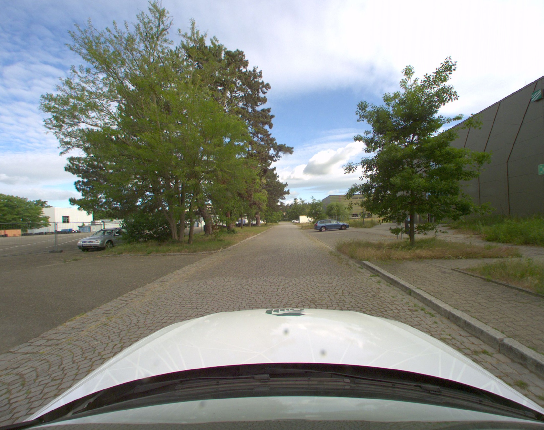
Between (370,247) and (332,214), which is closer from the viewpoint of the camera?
(370,247)

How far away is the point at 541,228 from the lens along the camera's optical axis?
9.49m

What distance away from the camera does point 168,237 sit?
1636 centimetres

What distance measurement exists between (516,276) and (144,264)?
11613mm

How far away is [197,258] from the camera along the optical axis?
1107 cm

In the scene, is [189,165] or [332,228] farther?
[332,228]

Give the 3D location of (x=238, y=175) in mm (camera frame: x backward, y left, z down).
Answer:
(-12001, 1659, -1964)

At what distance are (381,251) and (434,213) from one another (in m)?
2.71

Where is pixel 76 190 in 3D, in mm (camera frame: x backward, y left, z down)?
(-21154, 16771, -2061)

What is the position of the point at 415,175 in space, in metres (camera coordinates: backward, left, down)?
(-9.42, -5.84, -1.60)

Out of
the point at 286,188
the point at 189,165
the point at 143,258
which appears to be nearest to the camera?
the point at 189,165

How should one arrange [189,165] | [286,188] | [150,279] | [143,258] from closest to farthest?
[150,279], [189,165], [143,258], [286,188]

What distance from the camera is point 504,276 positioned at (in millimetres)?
4625

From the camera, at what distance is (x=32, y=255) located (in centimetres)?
1602

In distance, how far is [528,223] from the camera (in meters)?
11.9

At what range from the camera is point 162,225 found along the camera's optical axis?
1560 centimetres

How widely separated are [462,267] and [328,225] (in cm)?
2448

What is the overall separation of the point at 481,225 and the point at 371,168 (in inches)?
389

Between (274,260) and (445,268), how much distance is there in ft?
18.0

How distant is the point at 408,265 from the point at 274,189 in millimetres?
40209

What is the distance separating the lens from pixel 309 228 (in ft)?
131

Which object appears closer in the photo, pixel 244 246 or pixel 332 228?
pixel 244 246

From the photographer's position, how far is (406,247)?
9.40 meters
